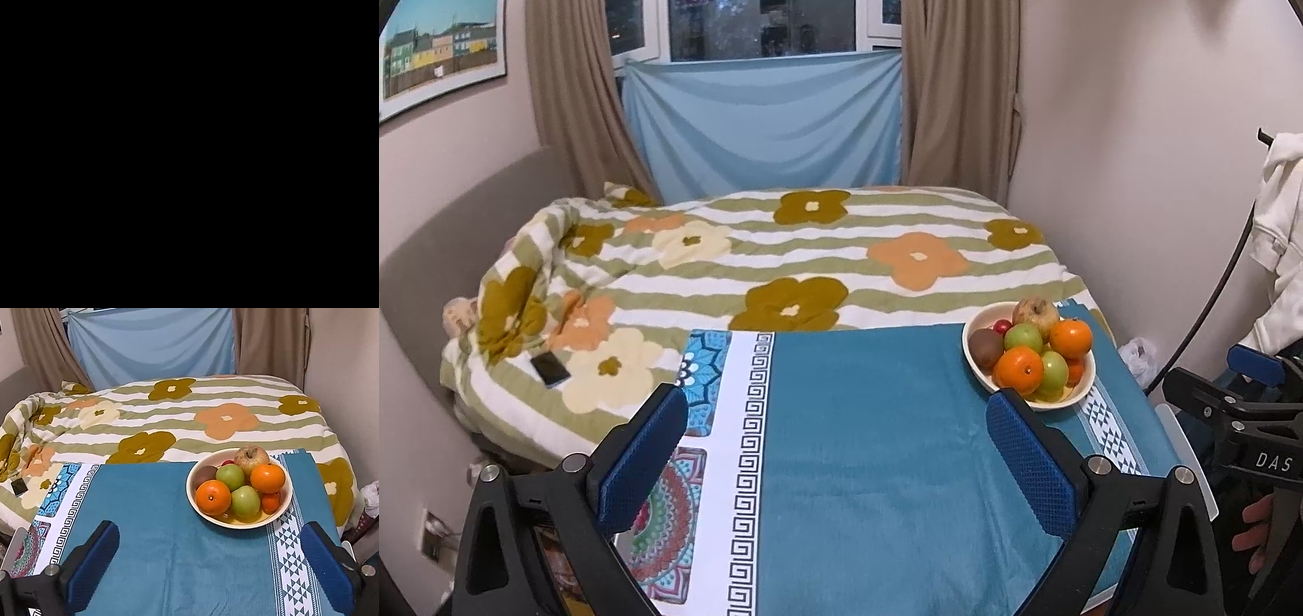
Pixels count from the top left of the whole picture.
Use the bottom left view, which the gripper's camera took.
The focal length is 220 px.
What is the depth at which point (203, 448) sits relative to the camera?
2.725ft

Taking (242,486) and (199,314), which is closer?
(242,486)

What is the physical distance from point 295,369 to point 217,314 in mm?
692

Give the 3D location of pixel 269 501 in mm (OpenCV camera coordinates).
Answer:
(136, 68, 347)

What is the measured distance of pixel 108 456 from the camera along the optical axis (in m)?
0.877

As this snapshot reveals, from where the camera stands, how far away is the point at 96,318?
1.286m

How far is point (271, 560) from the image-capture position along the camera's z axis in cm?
30.2

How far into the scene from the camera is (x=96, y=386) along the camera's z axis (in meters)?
1.669

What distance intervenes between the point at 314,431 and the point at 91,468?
828 millimetres

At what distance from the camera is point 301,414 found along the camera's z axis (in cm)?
89.3

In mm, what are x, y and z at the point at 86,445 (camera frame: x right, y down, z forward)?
(-495, -77, 954)

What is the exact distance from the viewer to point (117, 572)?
0.317 metres

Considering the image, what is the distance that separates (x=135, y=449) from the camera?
875 mm

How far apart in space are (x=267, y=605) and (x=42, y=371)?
81.62 inches

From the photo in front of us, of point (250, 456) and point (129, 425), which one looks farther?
point (129, 425)

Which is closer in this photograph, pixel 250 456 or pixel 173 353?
pixel 250 456

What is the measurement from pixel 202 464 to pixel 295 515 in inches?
8.32

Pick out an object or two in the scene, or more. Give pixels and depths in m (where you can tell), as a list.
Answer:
- brownish apple [251, 458]: 0.395 m
- teal cloth [172, 560]: 0.327 m
- kiwi [204, 475]
